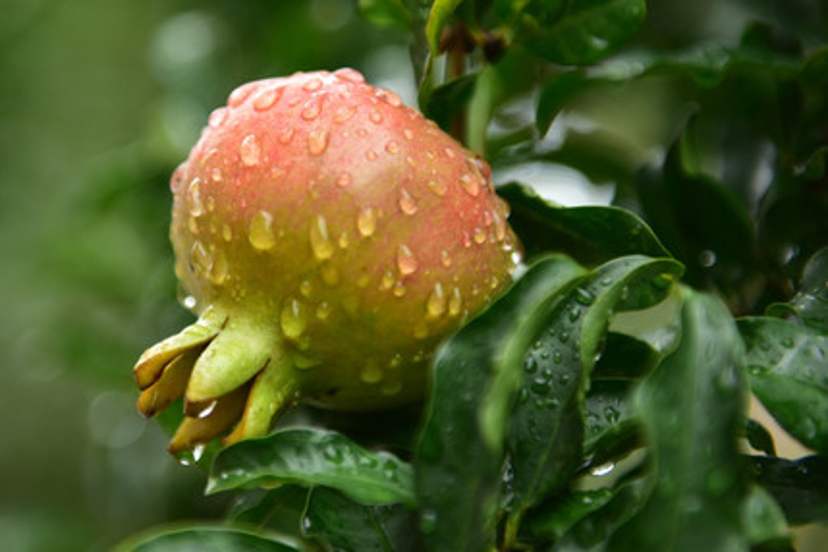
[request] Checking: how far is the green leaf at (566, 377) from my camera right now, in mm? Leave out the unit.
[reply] 267
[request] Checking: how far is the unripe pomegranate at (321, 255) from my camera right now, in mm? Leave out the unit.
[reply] 274
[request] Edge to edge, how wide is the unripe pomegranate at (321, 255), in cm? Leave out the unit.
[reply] 5.7
